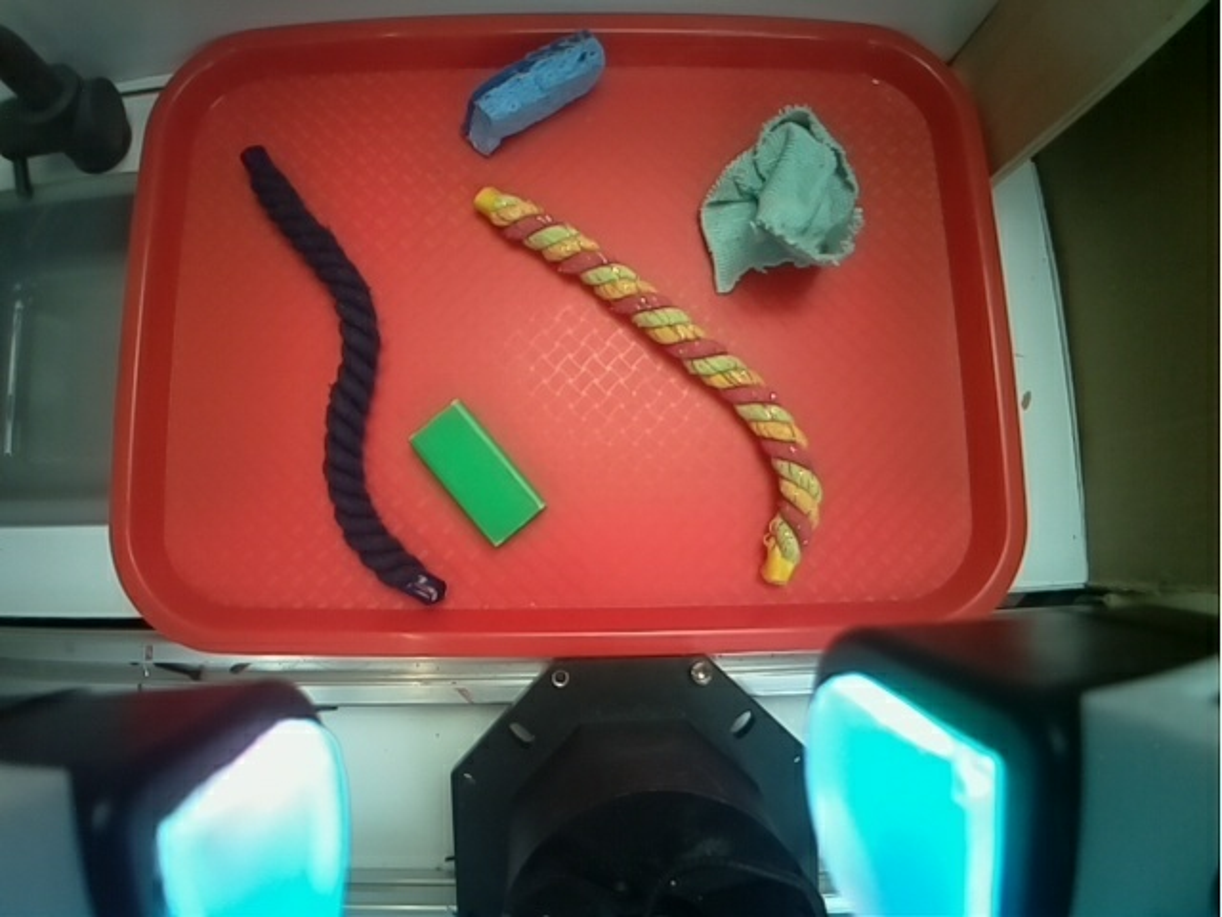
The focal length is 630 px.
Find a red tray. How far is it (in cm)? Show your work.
Location: (884, 348)
Endpoints: (124, 341), (1004, 331)
Size in pixels = sqrt((1004 - 124)**2 + (341 - 331)**2) = 880 px
Actual size ~ 41.3 cm
Depth = focal length * actual size / size in pixels = 630 * 41.3 / 880 = 29.6 cm
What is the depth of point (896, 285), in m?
0.298
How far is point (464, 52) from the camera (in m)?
0.296
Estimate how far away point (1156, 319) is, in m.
0.251
